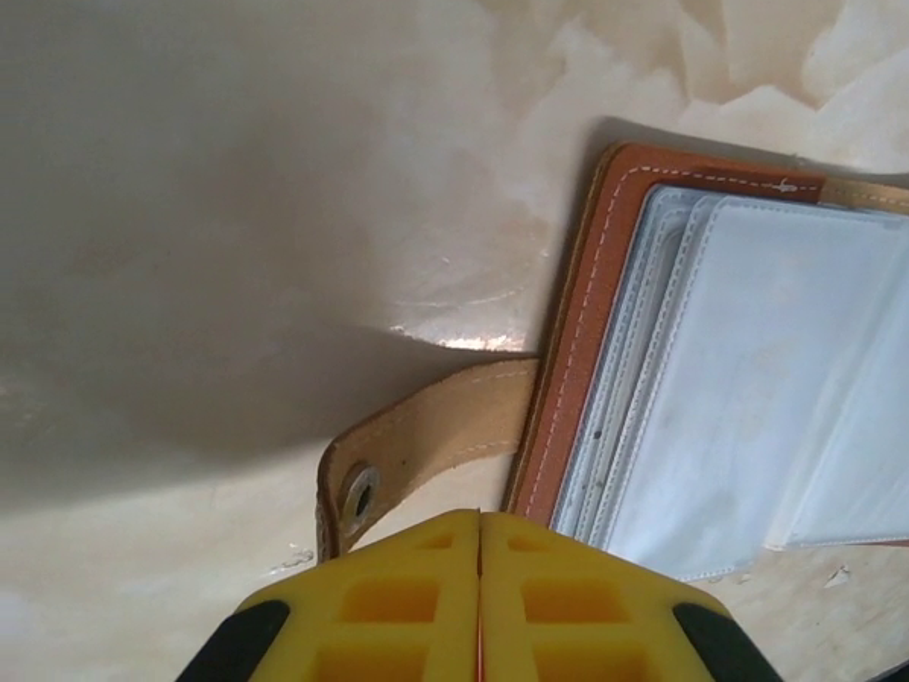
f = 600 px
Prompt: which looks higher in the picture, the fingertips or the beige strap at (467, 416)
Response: the beige strap at (467, 416)

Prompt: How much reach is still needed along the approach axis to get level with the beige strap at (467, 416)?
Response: 24 millimeters

